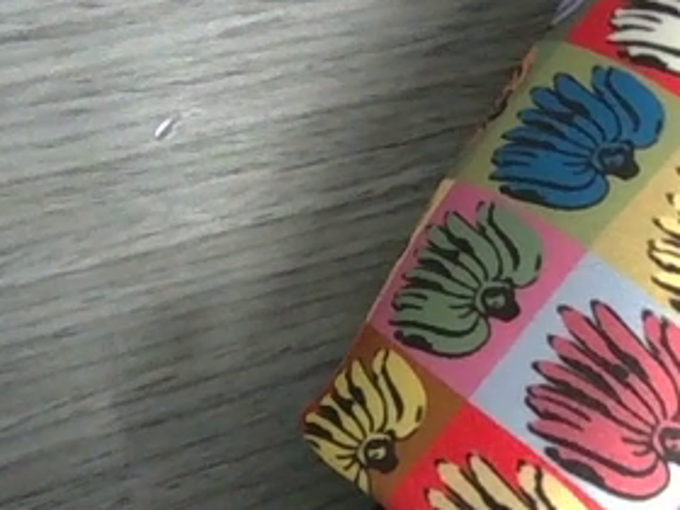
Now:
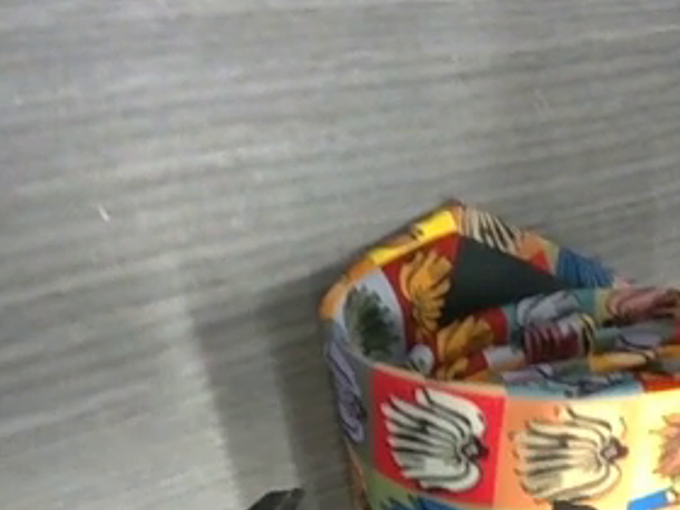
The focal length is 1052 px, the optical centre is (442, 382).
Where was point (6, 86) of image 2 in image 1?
out of view
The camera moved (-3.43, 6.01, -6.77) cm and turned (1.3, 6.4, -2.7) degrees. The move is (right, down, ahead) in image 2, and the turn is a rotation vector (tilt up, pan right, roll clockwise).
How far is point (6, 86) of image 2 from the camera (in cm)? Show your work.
In image 1: out of view, so can't triangulate
Estimated depth ≈ 15.8 cm
